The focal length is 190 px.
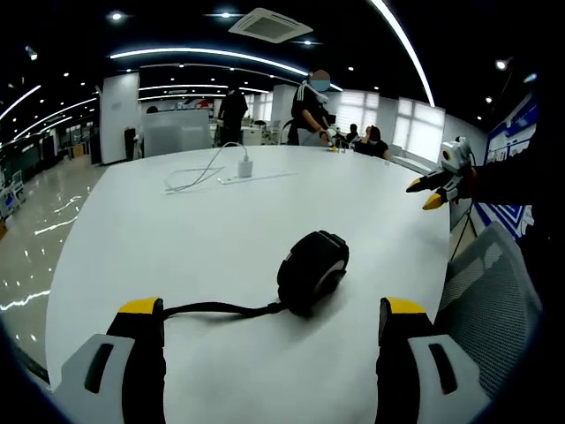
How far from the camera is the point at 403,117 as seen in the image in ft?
12.35

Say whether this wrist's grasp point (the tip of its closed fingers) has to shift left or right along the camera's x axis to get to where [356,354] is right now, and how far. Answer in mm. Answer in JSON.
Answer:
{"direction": "right", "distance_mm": 81}

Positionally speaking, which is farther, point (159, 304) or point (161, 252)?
point (161, 252)

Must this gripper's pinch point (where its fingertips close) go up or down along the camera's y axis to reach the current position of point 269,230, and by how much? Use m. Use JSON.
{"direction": "up", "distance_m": 0.028}

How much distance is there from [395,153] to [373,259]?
487.3 centimetres

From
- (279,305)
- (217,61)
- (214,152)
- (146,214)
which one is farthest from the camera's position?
(217,61)

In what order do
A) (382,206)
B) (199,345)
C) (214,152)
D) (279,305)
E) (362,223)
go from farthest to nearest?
(214,152) → (382,206) → (362,223) → (279,305) → (199,345)

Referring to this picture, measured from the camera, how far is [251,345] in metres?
0.15

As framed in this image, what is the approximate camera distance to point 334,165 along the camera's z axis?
37.94 inches

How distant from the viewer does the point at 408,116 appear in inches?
143.83

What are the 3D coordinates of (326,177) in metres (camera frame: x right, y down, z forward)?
(0.193, -0.152, 0.730)

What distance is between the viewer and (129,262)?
0.715 feet

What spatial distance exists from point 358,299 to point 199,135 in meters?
1.18

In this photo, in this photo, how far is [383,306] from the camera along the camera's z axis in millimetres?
95

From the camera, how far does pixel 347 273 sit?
0.27 metres

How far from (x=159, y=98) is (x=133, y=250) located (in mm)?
6769

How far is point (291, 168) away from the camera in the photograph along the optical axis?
2.551ft

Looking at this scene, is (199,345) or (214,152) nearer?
(199,345)

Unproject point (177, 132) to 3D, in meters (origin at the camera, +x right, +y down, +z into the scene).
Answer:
(-0.609, -0.501, 0.938)

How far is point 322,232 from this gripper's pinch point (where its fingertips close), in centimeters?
10.2

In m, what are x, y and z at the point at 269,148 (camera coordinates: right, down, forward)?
(-0.057, -0.437, 1.188)

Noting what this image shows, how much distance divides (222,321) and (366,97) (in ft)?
20.45

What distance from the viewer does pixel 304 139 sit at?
4.984 ft

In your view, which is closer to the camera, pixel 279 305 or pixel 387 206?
pixel 279 305

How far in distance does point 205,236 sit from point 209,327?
177mm

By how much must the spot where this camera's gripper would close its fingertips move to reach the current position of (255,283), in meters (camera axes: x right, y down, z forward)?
(-0.033, 0.033, 0.119)

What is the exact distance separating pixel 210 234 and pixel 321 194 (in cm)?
35.0
